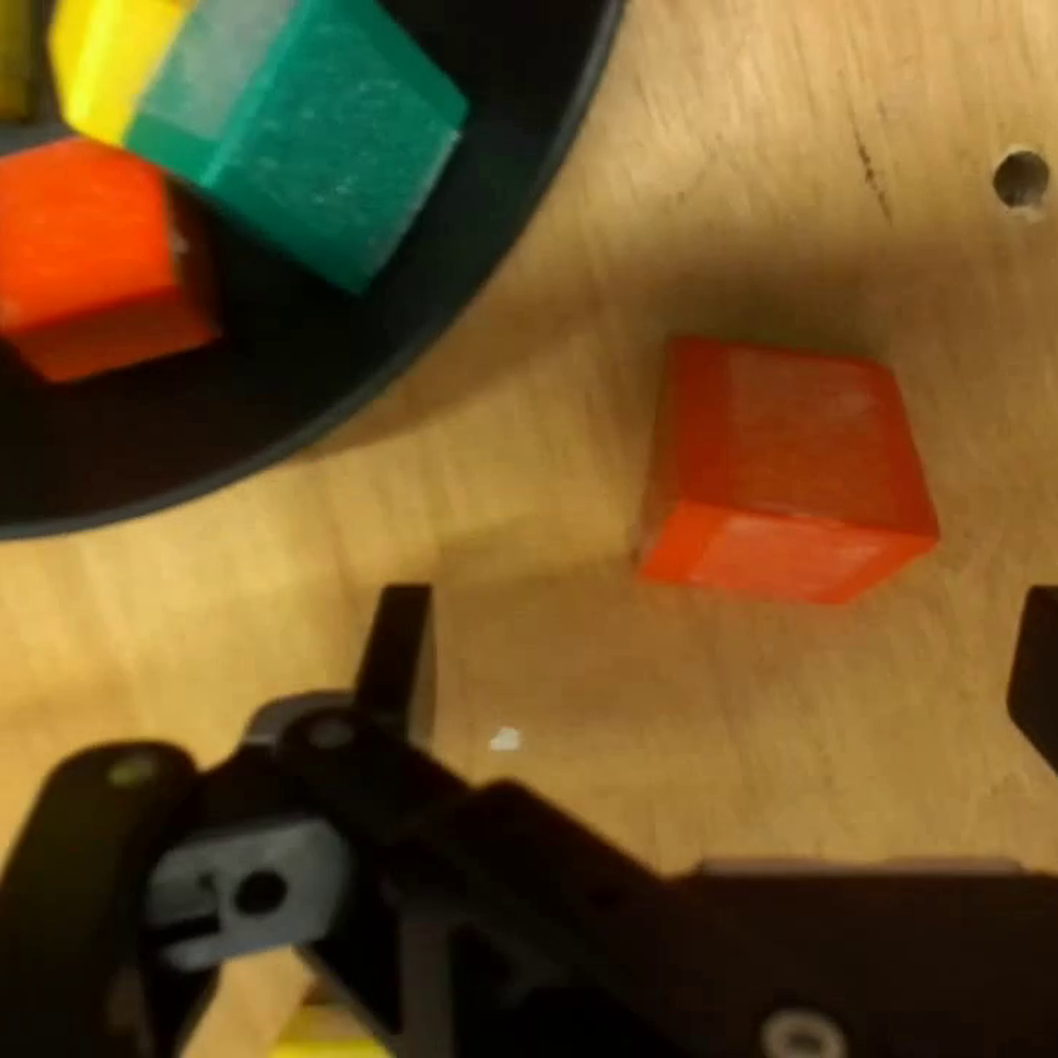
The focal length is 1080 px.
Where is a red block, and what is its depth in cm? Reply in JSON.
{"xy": [795, 454], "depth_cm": 17.0}
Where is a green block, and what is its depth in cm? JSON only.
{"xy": [332, 147], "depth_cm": 15.1}
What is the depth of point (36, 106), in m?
0.175
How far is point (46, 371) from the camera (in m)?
0.167
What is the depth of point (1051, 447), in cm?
20.0
